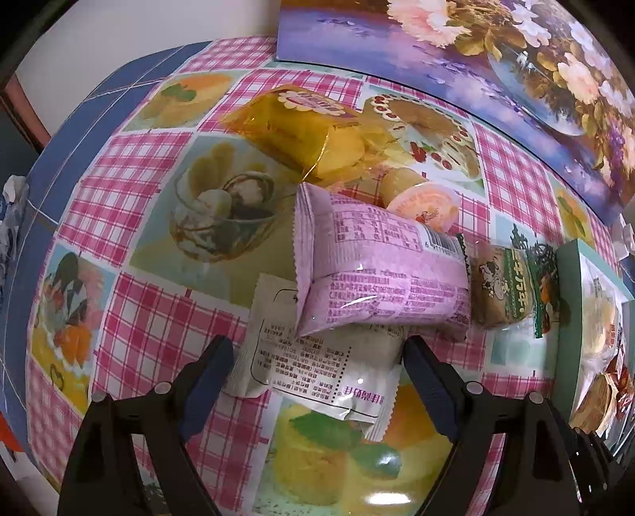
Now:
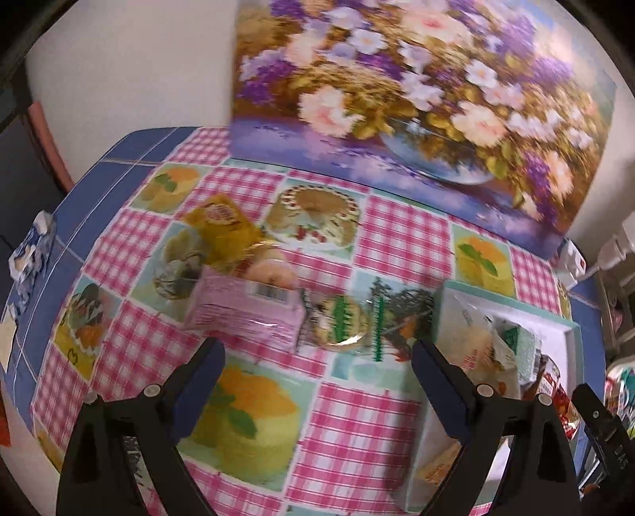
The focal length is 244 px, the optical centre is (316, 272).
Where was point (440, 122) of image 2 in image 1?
[547, 64]
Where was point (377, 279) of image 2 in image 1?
[514, 226]
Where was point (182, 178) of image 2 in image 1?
[204, 85]
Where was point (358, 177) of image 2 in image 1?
[457, 98]
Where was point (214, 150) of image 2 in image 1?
[247, 55]
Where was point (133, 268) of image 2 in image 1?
[132, 215]
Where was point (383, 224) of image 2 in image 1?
[498, 159]
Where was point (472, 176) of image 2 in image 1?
[568, 127]
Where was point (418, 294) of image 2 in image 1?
[546, 249]
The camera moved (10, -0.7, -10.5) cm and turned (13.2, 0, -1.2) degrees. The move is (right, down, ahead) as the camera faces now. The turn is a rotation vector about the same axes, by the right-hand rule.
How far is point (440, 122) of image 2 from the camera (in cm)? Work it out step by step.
Same point in image 1: (547, 64)
Lens distortion: too large to triangulate
Depth by eye ~ 24.0 cm
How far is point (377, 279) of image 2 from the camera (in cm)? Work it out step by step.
Same point in image 1: (514, 226)
Lens distortion: too large to triangulate
Depth by eye ~ 26.1 cm
